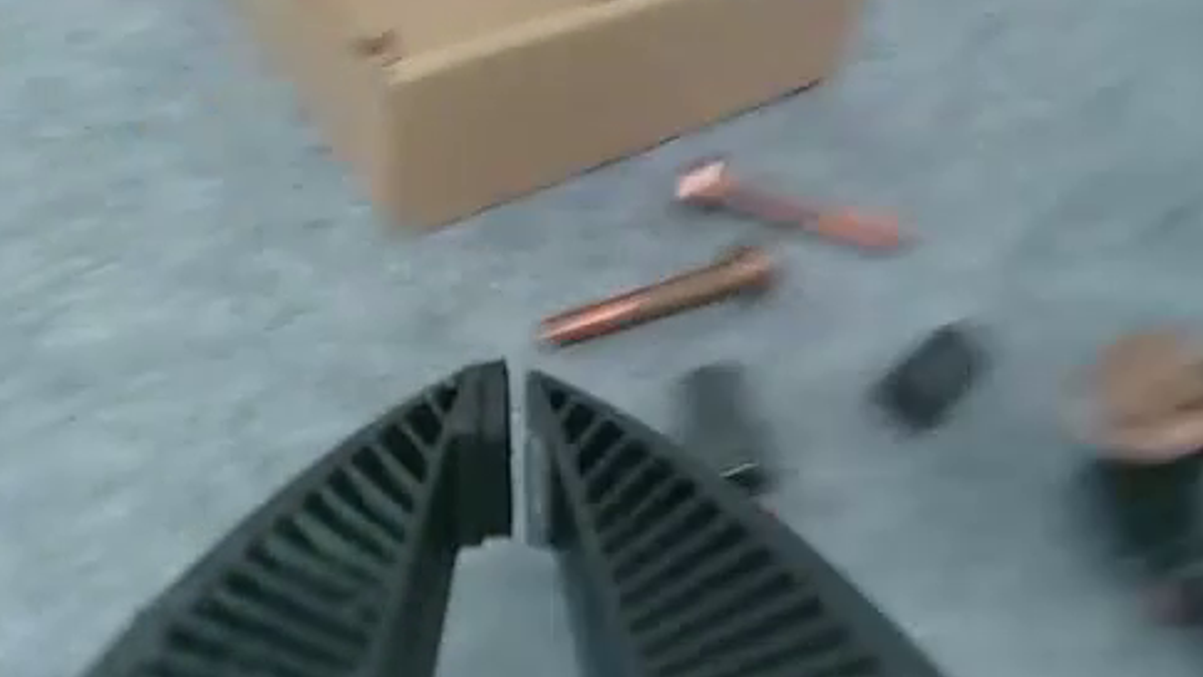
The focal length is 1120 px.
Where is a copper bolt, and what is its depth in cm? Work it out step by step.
Location: (747, 269)
Edge pixels: (542, 339), (775, 261)
Size in pixels = √((775 - 542)² + (339 - 261)²) = 246 px
Actual size ≈ 7.4 cm
Distance from the camera = focal length × actual size / size in pixels = 1120 × 7.4 / 246 = 33.7 cm
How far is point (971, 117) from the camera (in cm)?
41.9
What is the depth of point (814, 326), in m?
0.338
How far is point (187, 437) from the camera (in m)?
0.289
